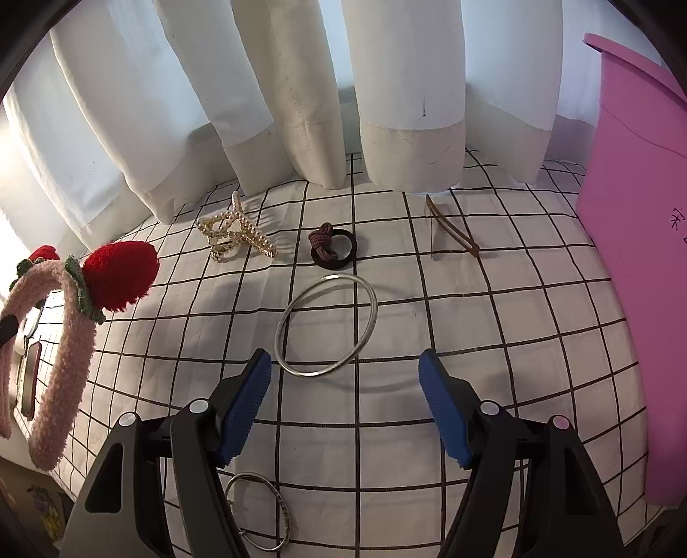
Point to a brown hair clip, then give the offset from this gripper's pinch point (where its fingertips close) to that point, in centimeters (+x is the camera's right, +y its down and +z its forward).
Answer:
[452, 232], offset (8.3, -8.4, 6.3)

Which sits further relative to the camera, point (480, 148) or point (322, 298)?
point (480, 148)

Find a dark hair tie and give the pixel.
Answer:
(332, 249)

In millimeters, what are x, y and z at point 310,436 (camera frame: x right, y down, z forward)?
(-20, 83, 135)

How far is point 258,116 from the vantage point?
19.9 cm

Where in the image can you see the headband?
(64, 343)

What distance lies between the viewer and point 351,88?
0.706 feet

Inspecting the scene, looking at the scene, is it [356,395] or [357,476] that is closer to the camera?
[357,476]

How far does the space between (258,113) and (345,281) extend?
18.0cm

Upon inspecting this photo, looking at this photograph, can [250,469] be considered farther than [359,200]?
No

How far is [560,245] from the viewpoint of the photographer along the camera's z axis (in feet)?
0.558

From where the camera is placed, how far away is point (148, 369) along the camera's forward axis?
17.5cm

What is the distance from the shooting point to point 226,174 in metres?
0.300

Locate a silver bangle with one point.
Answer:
(371,310)

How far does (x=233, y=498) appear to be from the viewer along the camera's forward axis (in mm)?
115

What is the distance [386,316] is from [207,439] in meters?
0.130

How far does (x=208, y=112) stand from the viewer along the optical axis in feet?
0.594

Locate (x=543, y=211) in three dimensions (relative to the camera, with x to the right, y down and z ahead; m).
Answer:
(0.190, -0.077, 0.192)

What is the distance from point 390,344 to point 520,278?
0.358 feet

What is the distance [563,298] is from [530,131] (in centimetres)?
15.2

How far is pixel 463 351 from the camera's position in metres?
0.146

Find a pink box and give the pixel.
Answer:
(636,215)

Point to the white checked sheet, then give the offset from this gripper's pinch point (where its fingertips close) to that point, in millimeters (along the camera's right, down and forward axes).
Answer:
(515,343), offset (108, -4, 12)
